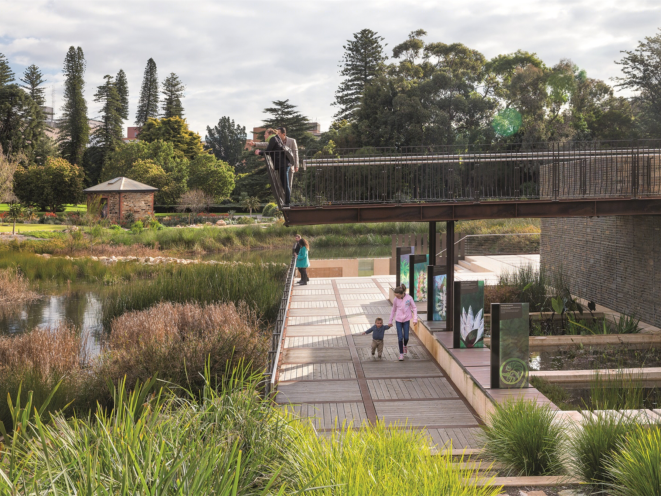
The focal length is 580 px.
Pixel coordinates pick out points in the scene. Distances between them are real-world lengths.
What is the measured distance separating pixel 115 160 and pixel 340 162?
165 ft

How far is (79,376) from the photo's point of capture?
9.40 metres

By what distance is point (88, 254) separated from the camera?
29503mm

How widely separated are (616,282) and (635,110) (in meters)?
38.3

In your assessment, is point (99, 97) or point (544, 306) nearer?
point (544, 306)

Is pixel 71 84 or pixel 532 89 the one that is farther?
pixel 71 84

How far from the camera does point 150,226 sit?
3949cm

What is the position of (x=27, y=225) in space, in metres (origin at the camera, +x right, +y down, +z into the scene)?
(-20.95, -1.55, 39.69)

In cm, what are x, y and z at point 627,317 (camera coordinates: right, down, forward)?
(636, 149, 1247)

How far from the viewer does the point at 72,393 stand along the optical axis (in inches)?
345

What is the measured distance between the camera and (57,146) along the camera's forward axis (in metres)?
63.9

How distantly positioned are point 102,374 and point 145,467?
20.8 feet

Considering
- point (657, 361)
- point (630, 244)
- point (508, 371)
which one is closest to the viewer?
point (508, 371)

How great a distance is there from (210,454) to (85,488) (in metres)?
0.70

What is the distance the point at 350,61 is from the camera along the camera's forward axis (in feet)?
199

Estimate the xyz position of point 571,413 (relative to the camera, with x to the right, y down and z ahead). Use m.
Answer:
(2.82, 1.94, 6.82)

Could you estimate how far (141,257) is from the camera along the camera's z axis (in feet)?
95.6

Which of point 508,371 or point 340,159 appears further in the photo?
point 340,159

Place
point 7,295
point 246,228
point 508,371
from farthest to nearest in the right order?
point 246,228, point 7,295, point 508,371

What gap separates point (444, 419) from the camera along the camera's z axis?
25.0 feet

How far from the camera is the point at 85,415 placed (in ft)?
27.2

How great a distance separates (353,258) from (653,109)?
93.1 ft

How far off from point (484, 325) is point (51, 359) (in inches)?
334
